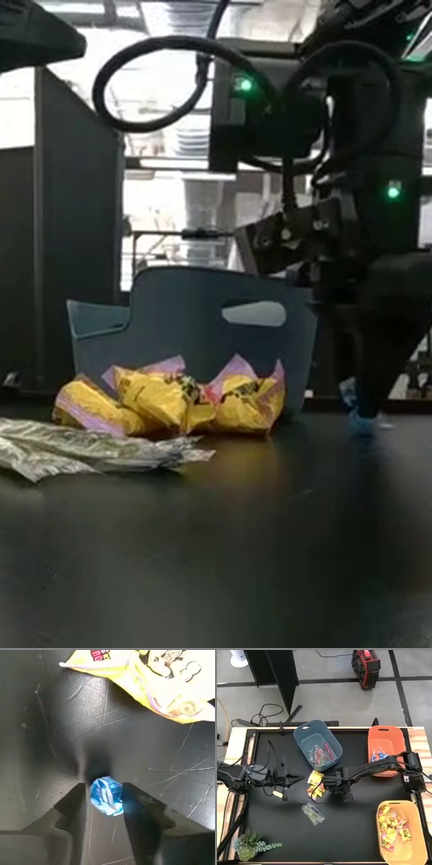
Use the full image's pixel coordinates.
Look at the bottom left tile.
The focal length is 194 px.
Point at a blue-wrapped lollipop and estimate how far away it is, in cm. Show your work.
Location: (106, 796)
Endpoints: (105, 776), (107, 814)
Apparent size = sqrt((107 - 105)**2 + (814 - 776)**2) = 38 px
Actual size ~ 2.1 cm
Depth = focal length * actual size / apparent size = 194 * 2.1 / 38 = 10.7 cm
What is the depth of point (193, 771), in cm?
13.1
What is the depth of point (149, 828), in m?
0.07
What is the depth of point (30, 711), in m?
0.10
